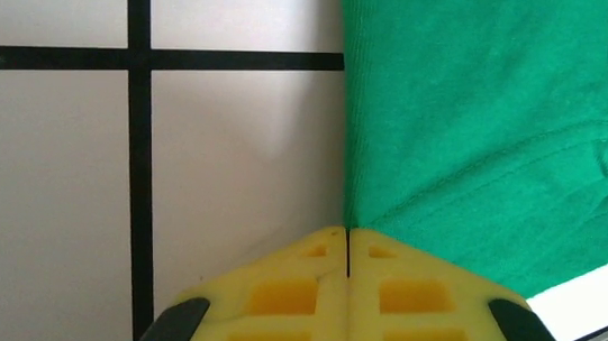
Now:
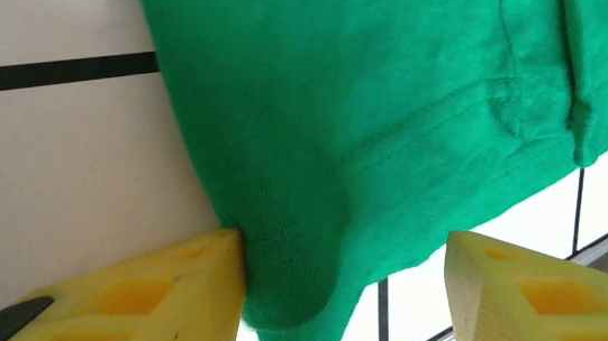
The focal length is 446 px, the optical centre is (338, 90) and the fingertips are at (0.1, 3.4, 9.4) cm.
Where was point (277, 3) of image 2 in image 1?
[444, 20]
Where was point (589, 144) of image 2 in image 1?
out of view
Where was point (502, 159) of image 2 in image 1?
[600, 199]
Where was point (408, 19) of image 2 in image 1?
[539, 52]
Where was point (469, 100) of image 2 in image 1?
[578, 137]
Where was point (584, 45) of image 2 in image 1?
out of view
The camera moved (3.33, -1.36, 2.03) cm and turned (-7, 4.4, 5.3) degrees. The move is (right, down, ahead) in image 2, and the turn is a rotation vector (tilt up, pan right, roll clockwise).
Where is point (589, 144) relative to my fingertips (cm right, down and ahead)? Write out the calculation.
Same point in image 1: out of view, so can't triangulate
Depth ≈ 15.8 cm
Right of the camera = (x - centre x) * depth / focal length = (589 - 338) * 15.8 / 446 = 8.9 cm
Down from the camera = (y - centre y) * depth / focal length = (144 - 90) * 15.8 / 446 = 1.9 cm
Offset = (right, down, depth) - fingertips = (8.9, 1.9, 15.8) - (0.1, 3.4, 9.4) = (8.8, -1.5, 6.4) cm
If I closed now, would that point be between the fingertips? no
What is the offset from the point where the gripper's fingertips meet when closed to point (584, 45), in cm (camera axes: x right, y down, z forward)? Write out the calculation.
Same point in image 1: out of view, so can't triangulate
Depth ≈ 14.6 cm
Right of the camera = (x - centre x) * depth / focal length = (584 - 338) * 14.6 / 446 = 8.1 cm
Down from the camera = (y - centre y) * depth / focal length = (45 - 90) * 14.6 / 446 = -1.5 cm
Offset = (right, down, depth) - fingertips = (8.1, -1.5, 14.6) - (0.1, 3.4, 9.4) = (8.0, -4.9, 5.2) cm
If I closed now, would that point be between the fingertips? no
